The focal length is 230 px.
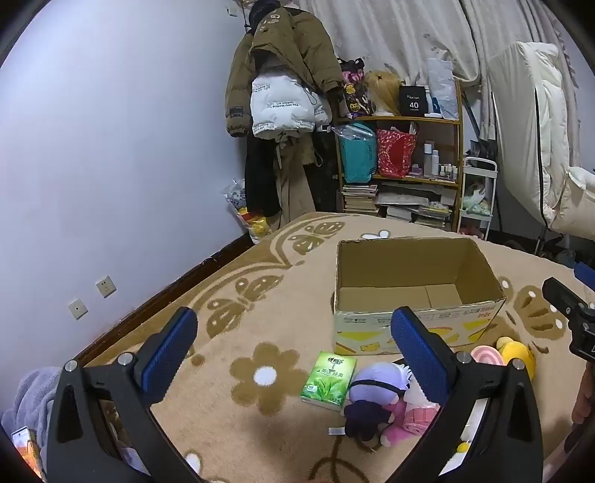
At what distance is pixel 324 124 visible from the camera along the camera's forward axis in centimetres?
106.2

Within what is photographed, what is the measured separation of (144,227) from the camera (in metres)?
0.973

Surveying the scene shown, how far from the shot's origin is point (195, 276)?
49.06 inches

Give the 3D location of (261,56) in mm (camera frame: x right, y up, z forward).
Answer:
(-145, 824, 758)

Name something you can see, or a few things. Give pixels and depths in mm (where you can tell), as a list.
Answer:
- purple-haired doll (372, 394): 213 mm
- lilac cloth (29, 401)
- wooden shelf (427, 181): 1014 mm
- tan flowered blanket (242, 334): 360 mm
- green tissue pack (329, 378): 251 mm

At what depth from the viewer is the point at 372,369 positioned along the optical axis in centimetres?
24.3

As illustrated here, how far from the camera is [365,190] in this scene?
120.1 cm

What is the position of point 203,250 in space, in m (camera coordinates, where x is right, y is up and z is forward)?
(-0.537, -0.048, 1.289)

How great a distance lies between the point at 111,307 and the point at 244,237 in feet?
3.144

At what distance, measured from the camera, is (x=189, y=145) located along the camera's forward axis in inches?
42.06

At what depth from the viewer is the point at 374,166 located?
1.135 metres

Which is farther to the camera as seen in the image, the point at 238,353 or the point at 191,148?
the point at 191,148

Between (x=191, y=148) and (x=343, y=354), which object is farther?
(x=191, y=148)

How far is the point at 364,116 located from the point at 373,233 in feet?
2.607

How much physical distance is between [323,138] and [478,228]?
3.663ft

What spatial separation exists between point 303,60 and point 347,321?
43.83 inches

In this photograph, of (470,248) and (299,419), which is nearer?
(299,419)

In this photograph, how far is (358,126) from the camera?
41.74 inches
